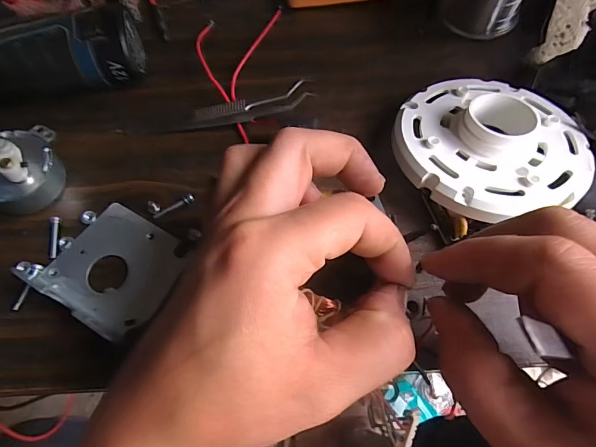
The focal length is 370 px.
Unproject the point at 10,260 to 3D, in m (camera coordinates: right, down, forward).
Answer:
(-0.173, 0.023, 0.224)

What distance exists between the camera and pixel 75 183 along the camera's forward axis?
24.9 cm

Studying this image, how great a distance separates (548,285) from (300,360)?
7.9 cm

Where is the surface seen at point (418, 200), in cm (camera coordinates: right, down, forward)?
(7.6, -1.5, 23.5)

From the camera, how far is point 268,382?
0.394 ft

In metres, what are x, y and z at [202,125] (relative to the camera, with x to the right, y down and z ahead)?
(-0.065, -0.067, 0.254)

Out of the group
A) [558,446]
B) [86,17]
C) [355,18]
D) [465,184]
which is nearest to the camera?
[558,446]

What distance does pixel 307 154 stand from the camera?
0.505ft

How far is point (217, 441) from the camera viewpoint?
0.121m

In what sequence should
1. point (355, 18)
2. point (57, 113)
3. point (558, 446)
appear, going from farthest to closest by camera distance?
point (355, 18) > point (57, 113) > point (558, 446)

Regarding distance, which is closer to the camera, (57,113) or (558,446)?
(558,446)

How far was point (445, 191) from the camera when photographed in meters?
0.209

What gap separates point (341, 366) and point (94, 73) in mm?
248

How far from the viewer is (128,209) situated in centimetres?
23.2

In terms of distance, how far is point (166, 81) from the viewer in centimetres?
27.6

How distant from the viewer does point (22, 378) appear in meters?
0.199

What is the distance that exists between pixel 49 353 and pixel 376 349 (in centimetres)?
18.1

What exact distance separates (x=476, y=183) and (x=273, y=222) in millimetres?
137

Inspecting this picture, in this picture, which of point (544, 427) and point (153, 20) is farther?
point (153, 20)

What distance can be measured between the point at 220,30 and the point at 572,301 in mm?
301

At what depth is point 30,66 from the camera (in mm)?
246

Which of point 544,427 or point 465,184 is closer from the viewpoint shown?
point 544,427

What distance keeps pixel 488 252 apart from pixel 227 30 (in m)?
0.274
